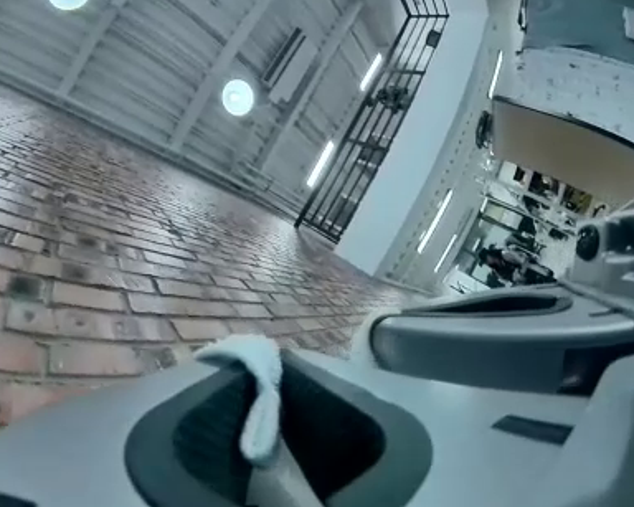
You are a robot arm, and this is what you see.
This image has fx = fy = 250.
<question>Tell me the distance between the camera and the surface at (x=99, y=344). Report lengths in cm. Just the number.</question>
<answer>23.9</answer>
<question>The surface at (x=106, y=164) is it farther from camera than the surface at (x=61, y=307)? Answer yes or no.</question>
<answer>Yes.</answer>
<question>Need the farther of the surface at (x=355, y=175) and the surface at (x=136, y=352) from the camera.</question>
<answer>surface at (x=355, y=175)</answer>
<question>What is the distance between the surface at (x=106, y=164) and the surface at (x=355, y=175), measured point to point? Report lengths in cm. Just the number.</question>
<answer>336.5</answer>
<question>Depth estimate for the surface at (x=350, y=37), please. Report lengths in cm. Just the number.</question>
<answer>469.1</answer>
